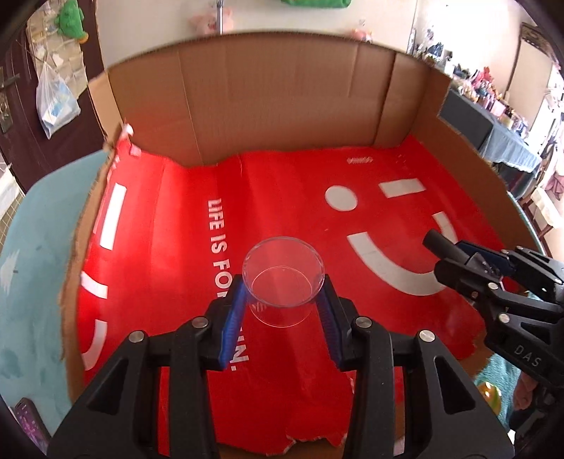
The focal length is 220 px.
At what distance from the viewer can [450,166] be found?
0.200 metres

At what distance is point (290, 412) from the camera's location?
9.6 cm

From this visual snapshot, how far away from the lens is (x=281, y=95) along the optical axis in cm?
18.2

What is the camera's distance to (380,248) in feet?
0.558

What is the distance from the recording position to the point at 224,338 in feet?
0.235

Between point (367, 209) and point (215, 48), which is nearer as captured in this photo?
point (215, 48)

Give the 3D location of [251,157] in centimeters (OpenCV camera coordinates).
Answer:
(-3.0, -7.2, 22.1)

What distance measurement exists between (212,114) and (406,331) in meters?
0.247

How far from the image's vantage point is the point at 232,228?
17.6 centimetres

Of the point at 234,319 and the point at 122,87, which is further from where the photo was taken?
the point at 122,87

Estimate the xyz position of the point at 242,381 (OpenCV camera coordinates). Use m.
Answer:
(-0.023, 0.096, 0.108)

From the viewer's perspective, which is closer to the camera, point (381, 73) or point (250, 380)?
point (250, 380)

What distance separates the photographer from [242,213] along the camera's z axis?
0.184m

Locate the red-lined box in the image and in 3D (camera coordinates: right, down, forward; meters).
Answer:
(268, 99), at (-0.011, -0.120, 0.182)

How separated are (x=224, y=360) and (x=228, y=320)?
1.9cm

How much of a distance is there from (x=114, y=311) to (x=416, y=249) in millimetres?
243

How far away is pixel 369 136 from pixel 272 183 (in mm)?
146

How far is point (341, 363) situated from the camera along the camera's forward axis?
0.063m
